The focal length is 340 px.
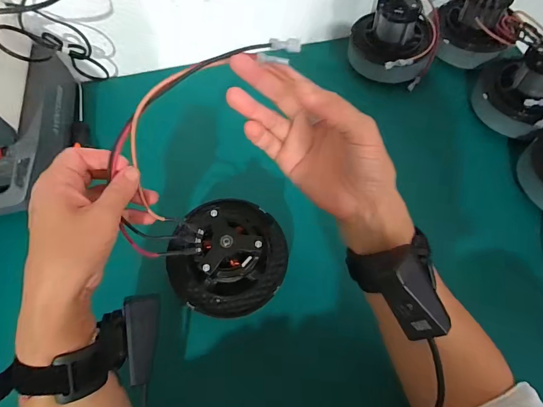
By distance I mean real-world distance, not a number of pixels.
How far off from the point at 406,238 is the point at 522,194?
0.931 ft

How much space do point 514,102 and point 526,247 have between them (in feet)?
0.64

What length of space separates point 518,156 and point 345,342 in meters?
0.34

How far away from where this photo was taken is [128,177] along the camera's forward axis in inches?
11.38

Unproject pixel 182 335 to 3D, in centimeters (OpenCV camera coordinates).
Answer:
(-9.8, 14.6, 38.1)

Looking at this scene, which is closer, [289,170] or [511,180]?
[289,170]

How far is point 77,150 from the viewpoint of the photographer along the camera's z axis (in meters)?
0.28

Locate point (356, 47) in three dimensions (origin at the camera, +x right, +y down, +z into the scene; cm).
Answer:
(13.6, -24.9, 54.0)

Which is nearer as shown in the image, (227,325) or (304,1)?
(227,325)

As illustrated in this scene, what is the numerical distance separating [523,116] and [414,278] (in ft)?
1.19

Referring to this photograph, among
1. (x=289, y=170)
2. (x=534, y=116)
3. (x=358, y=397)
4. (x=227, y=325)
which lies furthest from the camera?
(x=534, y=116)

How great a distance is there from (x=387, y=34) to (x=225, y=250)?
0.42 m

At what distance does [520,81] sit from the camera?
44.0 cm

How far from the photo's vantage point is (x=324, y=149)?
27.2 centimetres

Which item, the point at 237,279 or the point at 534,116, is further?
the point at 534,116

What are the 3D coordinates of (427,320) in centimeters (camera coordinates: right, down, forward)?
(10.6, 7.9, 22.7)

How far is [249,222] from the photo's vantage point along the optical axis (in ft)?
1.25

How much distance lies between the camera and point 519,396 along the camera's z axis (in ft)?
0.84

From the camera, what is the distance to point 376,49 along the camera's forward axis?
52.6cm

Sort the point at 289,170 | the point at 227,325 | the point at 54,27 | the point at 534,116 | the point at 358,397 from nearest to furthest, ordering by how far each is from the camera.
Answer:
1. the point at 289,170
2. the point at 358,397
3. the point at 227,325
4. the point at 534,116
5. the point at 54,27

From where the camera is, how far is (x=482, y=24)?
0.48 m

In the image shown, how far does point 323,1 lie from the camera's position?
542 millimetres

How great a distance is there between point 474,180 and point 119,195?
428 mm
